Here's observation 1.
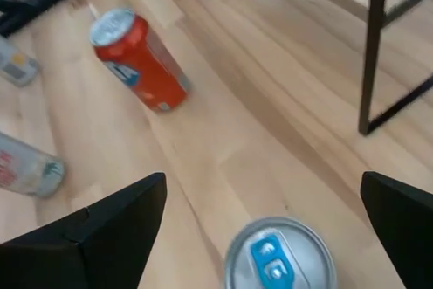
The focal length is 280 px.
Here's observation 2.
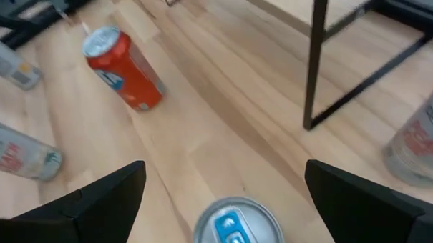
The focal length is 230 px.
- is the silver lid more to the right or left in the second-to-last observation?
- Left
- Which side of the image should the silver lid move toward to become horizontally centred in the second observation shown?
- Right
